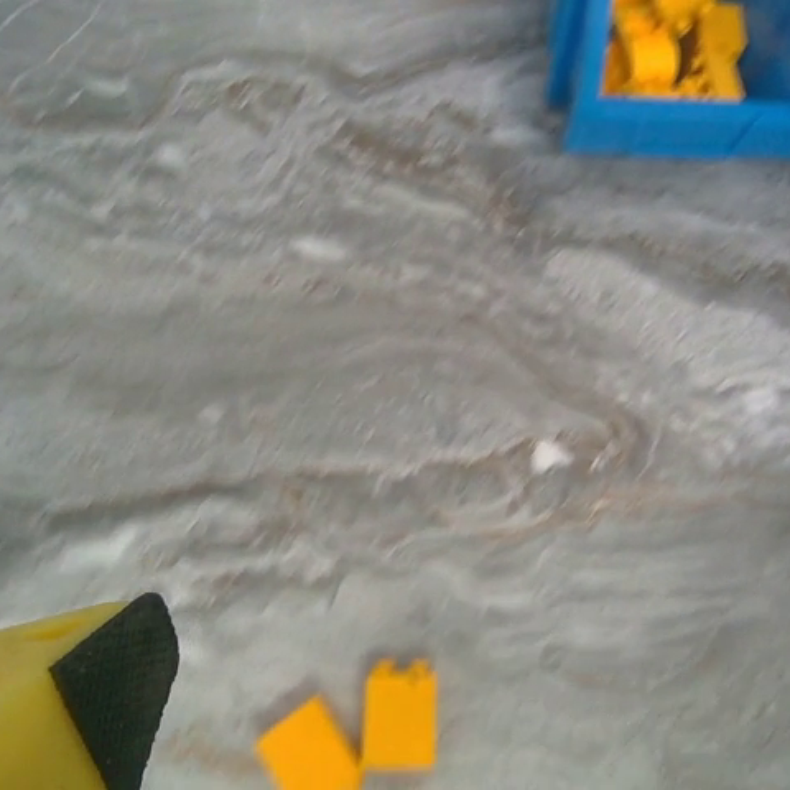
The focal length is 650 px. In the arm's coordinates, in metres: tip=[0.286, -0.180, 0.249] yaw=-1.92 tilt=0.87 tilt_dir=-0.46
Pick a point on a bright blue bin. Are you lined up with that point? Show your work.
Bright blue bin: pixel (726, 127)
Spot straight below the gripper: (421, 666)
Error right in the picture ≈ 0.171 m
Error up in the picture ≈ 0.299 m
Picture right, in the arm's axes = (cos(yaw), sin(yaw)) = (cos(-1.92), sin(-1.92)) = (-0.342, -0.940)
Picture up, in the arm's axes = (-sin(yaw), cos(yaw)) = (0.940, -0.342)
Move = error right · picture right + error up · picture up = 0.171 · (-0.342, -0.940) + 0.299 · (0.940, -0.342) = (0.223, -0.263) m
New position = tip + move = (0.286, -0.180) + (0.223, -0.263) = (0.509, -0.443) m
Distance to move = √(0.223² + (-0.263)²) = 0.345 m
Lined up (within 0.02 m)? 0.345 ≥ 0.02, so no
